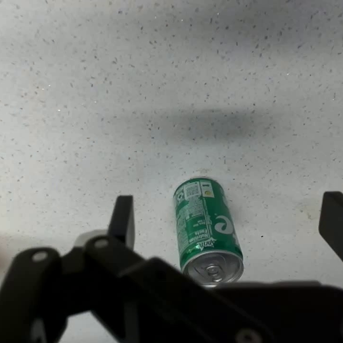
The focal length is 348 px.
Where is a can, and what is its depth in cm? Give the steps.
Pixel: (206, 219)
Endpoints: (176, 234), (234, 227)
Span in the image = sqrt((234 - 176)^2 + (234 - 227)^2) = 58 px
Physical span: about 5.4 cm
Distance from the camera = focal length * physical span / span in the image = 348 * 5.4 / 58 = 32.4 cm
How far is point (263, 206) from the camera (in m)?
0.404
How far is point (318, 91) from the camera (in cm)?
32.1
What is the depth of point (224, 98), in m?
0.321
